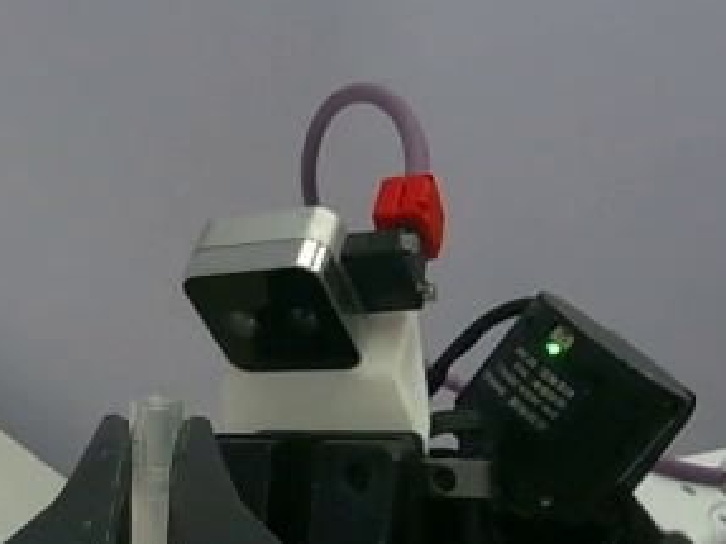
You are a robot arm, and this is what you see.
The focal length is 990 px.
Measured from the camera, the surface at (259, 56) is 74.8 centimetres away.
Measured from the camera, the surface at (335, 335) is 25.9 centimetres away.
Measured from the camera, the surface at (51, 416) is 80.7 centimetres away.
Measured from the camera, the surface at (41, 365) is 80.4 centimetres away.
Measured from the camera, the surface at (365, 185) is 74.8 centimetres away.
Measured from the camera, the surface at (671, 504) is 42.6 centimetres away.
